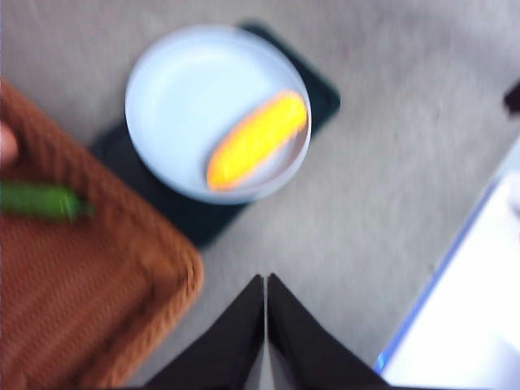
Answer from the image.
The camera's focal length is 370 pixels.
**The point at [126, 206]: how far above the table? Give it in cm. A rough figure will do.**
Relative to the table, the height of the point at [126, 206] is 6cm.

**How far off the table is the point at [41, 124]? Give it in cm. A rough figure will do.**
The point at [41, 124] is 6cm above the table.

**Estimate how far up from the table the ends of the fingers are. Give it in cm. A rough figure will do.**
To bring its tips level with the table, the hand must descend 27cm.

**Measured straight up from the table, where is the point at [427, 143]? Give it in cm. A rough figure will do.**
Measured up from the table, the point at [427, 143] is at 0cm.

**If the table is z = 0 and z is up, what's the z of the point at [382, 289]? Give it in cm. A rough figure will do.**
The point at [382, 289] is 0cm above the table.

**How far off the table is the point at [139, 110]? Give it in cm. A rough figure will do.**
The point at [139, 110] is 2cm above the table.

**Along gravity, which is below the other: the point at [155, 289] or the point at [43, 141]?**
The one that's lower is the point at [155, 289].

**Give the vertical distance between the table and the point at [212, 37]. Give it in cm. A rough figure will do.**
Measured up from the table, the point at [212, 37] is at 2cm.

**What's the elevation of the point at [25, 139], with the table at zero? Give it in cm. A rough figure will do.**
Measured up from the table, the point at [25, 139] is at 4cm.

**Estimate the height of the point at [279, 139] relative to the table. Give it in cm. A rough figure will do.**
Measured up from the table, the point at [279, 139] is at 3cm.

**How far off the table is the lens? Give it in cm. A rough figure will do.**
The lens's height over the table is 39cm.

